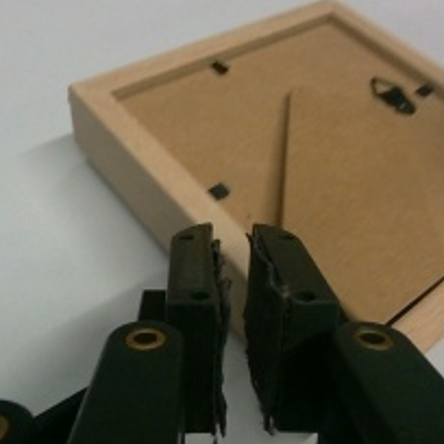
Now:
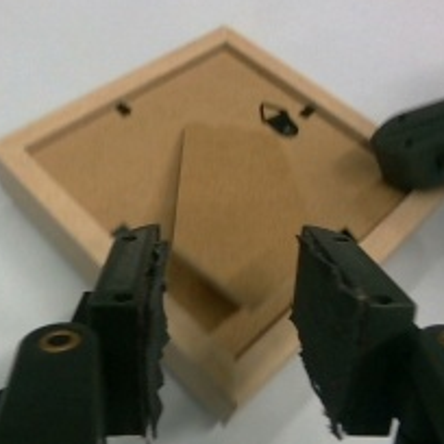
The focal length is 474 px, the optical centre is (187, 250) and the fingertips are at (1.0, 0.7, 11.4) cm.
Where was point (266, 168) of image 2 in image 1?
[381, 146]
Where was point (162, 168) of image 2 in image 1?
[264, 132]
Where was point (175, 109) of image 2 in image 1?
[277, 75]
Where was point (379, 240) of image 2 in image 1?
out of view
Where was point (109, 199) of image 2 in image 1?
[205, 156]
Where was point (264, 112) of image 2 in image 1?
[376, 87]
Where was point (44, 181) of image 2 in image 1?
[133, 128]
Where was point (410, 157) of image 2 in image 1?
out of view
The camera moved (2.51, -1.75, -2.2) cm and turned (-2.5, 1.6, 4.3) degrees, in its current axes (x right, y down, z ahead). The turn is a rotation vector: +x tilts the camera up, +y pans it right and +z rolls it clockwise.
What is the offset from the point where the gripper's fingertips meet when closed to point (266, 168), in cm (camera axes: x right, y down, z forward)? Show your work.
In image 1: (381, 146)
Lens distortion: small
With the camera's turn undone = (381, 146) rotated by (2.5, -1.6, -4.3) degrees = (359, 112)
Parallax in x = 359 - 266 = 93 px
Pixels from centre = 359 - 187 = 172 px
Depth = (focal length · move right - pixels from centre · move ahead) / parallax = (474 · 2.51 - 172 · (-2.2)) / 93 = (1189.74 - (-378.4)) / 93 = 1568.14 / 93 = 16.9 cm
Right of the camera = (x - centre x) · depth / focal length = (266 - 187) · 16.9 / 474 = 2.8 cm
Down from the camera = (y - centre y) · depth / focal length = (168 - 250) · 16.9 / 474 = -2.9 cm
From the fingertips = (right, down, depth) - fingertips = (2.8, -2.9, 16.9) - (1.0, 0.7, 11.4) = (1.8, -3.6, 5.5) cm
Between the fingers? no
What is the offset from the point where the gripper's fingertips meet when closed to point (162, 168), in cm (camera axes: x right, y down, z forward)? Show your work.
In image 1: (264, 132)
Lens distortion: small
With the camera's turn undone = (264, 132) rotated by (2.5, -1.6, -4.3) degrees = (241, 105)
Parallax in x = 241 - 162 = 79 px
Pixels from centre = 241 - 187 = 54 px
Depth = (focal length · move right - pixels from centre · move ahead) / parallax = (474 · 2.51 - 54 · (-2.2)) / 79 = (1189.74 - (-118.8)) / 79 = 1308.54 / 79 = 16.6 cm
Right of the camera = (x - centre x) · depth / focal length = (162 - 187) · 16.6 / 474 = -0.9 cm
Down from the camera = (y - centre y) · depth / focal length = (168 - 250) · 16.6 / 474 = -2.9 cm
From the fingertips = (right, down, depth) - fingertips = (-0.9, -2.9, 16.6) - (1.0, 0.7, 11.4) = (-1.9, -3.6, 5.2) cm
Between the fingers? no
